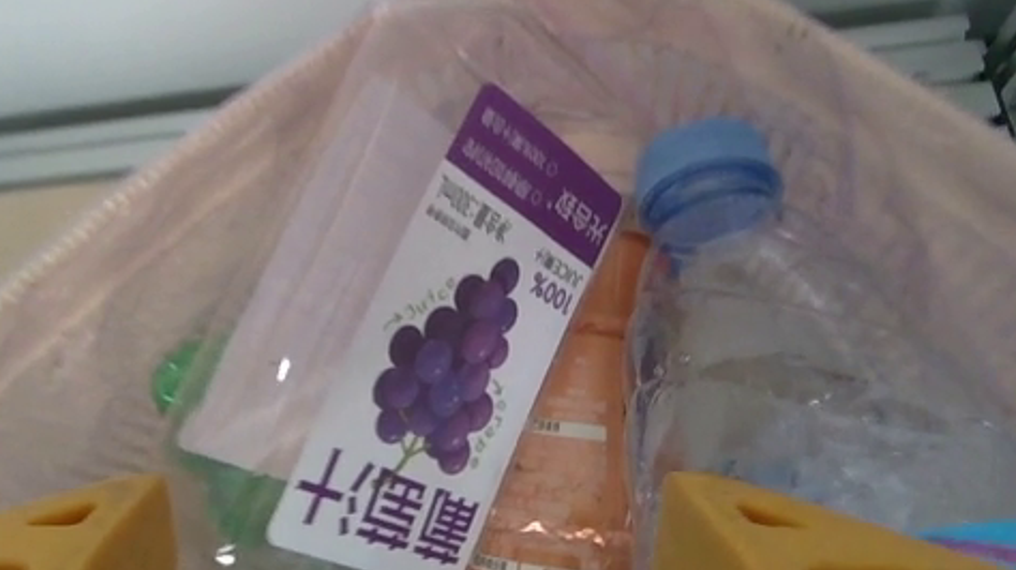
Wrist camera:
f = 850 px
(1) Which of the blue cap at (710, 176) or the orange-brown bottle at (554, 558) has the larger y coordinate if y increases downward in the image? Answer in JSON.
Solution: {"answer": "the orange-brown bottle"}
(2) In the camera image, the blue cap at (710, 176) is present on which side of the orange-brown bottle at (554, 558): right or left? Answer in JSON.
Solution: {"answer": "right"}
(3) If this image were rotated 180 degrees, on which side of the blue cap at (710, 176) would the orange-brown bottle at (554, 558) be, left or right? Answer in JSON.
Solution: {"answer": "right"}
